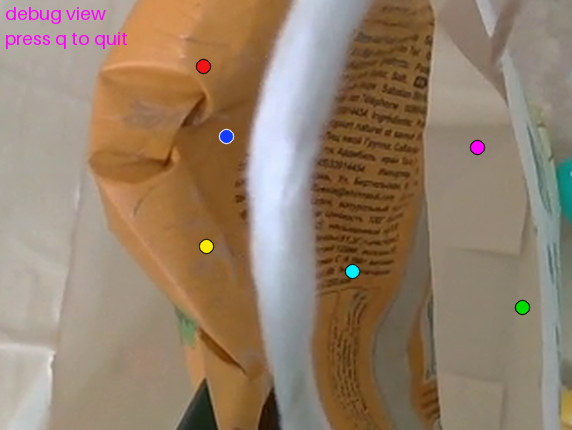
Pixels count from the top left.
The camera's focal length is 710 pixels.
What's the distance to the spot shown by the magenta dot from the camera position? 15.3 inches
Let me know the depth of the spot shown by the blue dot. 3.4 inches
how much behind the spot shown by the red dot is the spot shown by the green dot 11.3 inches
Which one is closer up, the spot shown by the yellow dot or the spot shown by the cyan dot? the spot shown by the yellow dot
